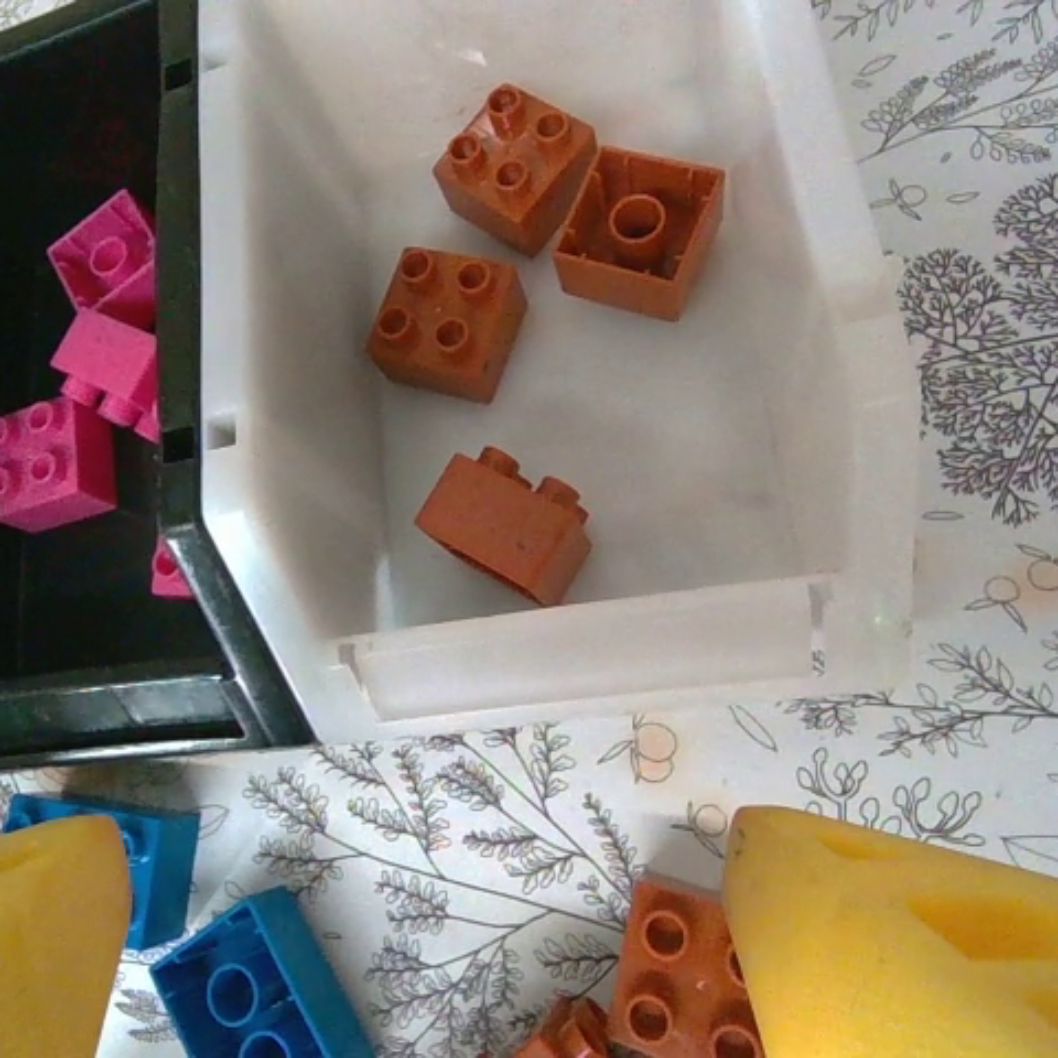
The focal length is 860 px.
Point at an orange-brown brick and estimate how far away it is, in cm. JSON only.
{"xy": [510, 175], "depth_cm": 22.2}
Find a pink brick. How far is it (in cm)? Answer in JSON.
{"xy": [49, 457], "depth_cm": 24.4}
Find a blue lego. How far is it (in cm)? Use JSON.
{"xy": [250, 990], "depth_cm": 20.0}
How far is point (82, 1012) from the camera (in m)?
0.083
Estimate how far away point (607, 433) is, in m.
0.218
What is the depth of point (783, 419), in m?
0.189
